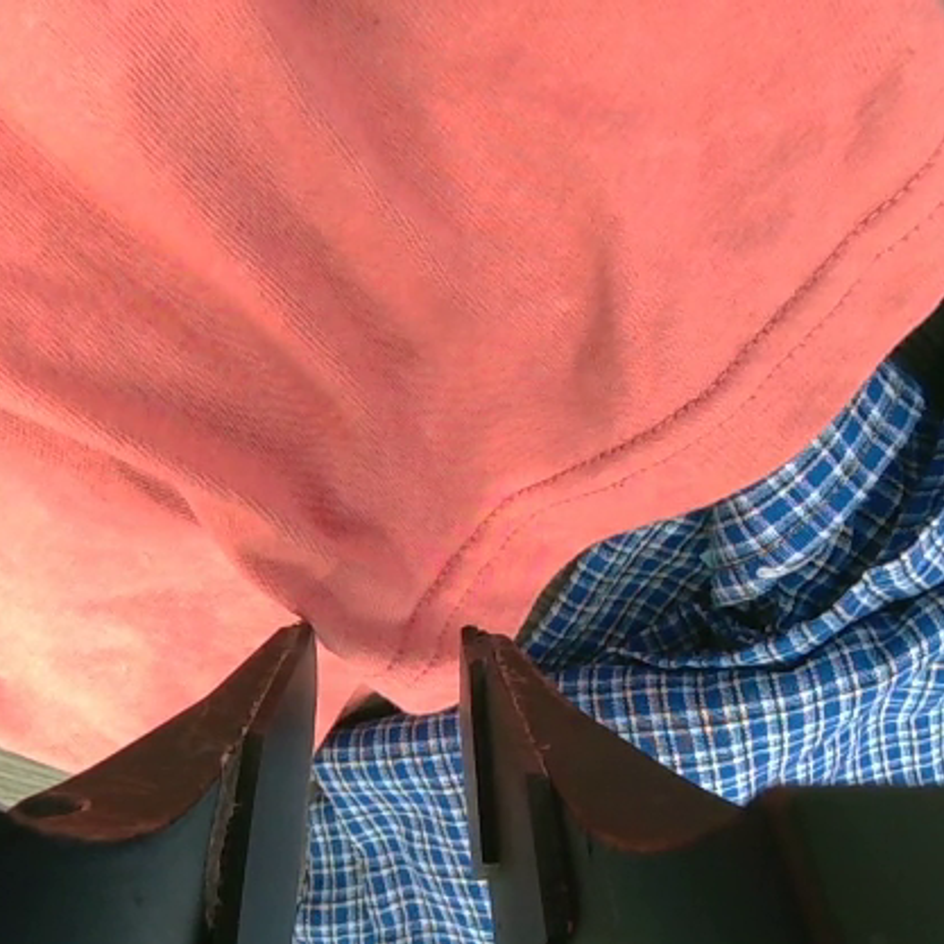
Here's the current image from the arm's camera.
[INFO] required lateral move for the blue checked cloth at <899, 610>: right
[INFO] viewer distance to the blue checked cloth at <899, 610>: 171 millimeters
